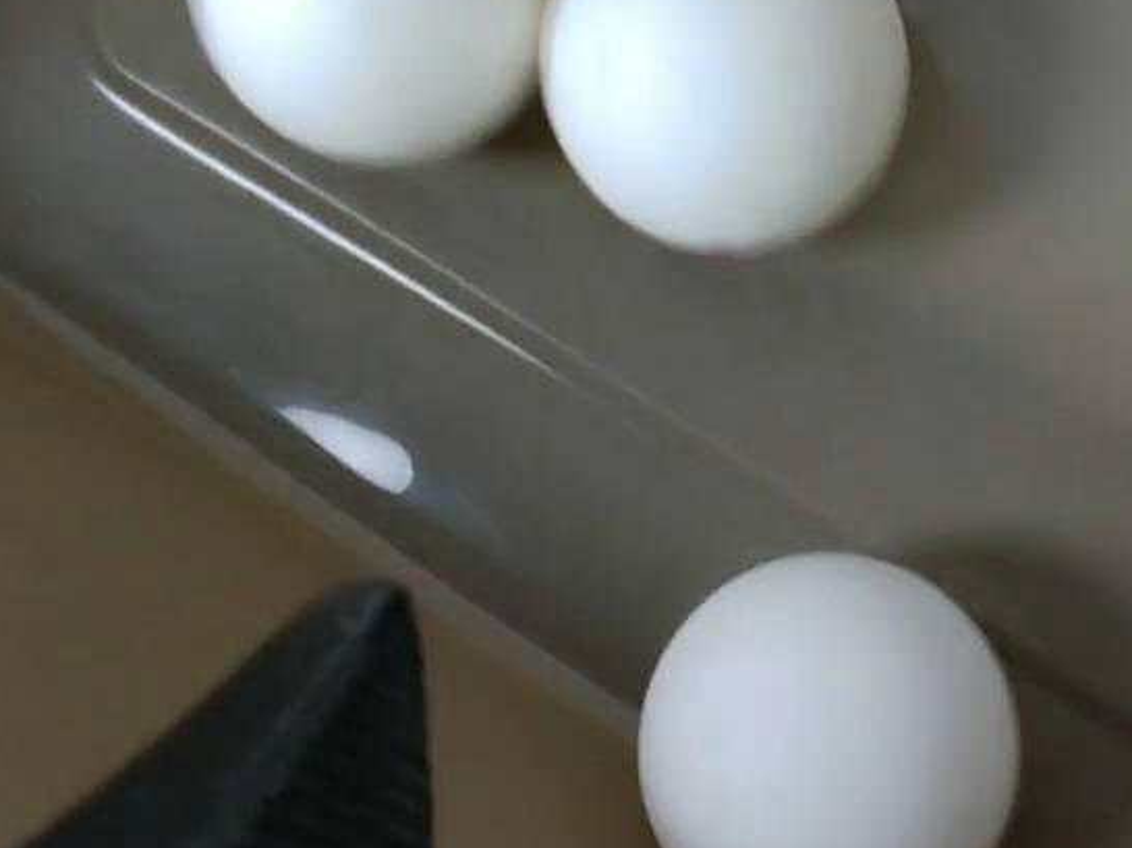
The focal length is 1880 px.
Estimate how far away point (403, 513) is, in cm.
22.9
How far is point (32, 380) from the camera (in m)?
0.23
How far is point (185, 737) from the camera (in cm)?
9.5
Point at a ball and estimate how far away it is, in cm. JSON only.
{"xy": [832, 735], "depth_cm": 18.3}
